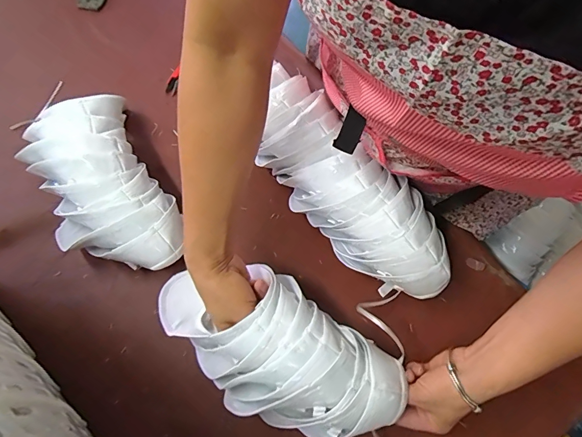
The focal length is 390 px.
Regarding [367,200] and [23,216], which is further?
[23,216]

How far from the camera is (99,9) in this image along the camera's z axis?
2.521ft

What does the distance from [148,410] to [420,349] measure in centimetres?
36.3

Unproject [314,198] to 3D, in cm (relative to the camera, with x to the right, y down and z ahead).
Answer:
(3.2, -2.7, 51.3)

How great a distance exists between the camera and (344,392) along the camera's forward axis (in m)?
0.410

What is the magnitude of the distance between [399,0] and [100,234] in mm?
451

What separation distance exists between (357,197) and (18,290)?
1.559 feet

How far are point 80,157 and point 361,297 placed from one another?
0.409 meters

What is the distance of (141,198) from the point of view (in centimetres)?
51.2

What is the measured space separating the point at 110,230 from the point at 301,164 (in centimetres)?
26.1

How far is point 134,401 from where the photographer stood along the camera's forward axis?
19.64 inches

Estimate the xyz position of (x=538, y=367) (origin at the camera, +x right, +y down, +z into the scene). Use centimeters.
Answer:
(24.2, 14.5, 37.5)

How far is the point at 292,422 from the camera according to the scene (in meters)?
0.421

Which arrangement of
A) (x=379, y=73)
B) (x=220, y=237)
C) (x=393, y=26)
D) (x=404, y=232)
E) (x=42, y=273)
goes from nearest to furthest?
1. (x=393, y=26)
2. (x=379, y=73)
3. (x=220, y=237)
4. (x=404, y=232)
5. (x=42, y=273)

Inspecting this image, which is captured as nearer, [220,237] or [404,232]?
[220,237]

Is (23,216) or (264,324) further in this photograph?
(23,216)

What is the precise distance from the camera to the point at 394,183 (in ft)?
1.624

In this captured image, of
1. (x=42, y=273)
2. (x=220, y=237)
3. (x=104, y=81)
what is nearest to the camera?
(x=220, y=237)

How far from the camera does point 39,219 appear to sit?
1.918 feet

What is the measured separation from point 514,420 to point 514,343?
0.568ft

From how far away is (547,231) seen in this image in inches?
29.10

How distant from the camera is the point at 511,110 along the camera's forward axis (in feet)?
0.656

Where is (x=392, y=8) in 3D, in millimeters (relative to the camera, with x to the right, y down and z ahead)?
(47, -97, 177)
